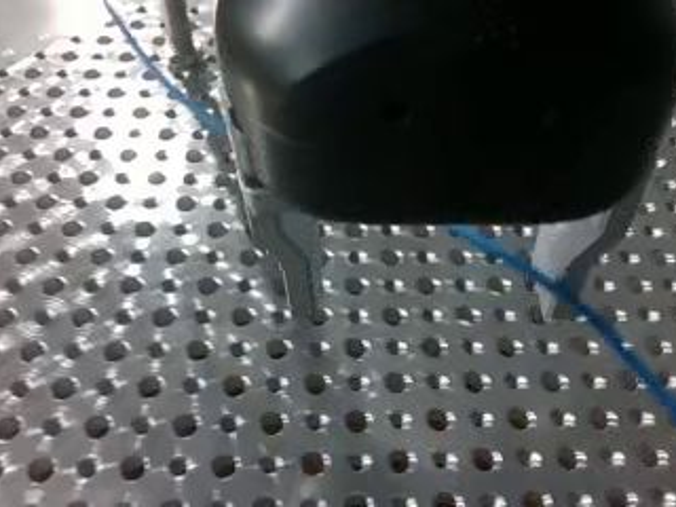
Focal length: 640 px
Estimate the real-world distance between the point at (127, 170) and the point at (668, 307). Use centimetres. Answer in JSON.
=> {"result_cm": 23.3}
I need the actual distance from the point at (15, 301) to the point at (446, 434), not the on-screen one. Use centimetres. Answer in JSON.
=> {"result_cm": 16.5}
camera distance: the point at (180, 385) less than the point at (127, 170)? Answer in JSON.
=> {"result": true}
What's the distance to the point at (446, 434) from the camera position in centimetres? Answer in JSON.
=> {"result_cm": 21.3}
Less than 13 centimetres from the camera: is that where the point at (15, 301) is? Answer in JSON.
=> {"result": false}
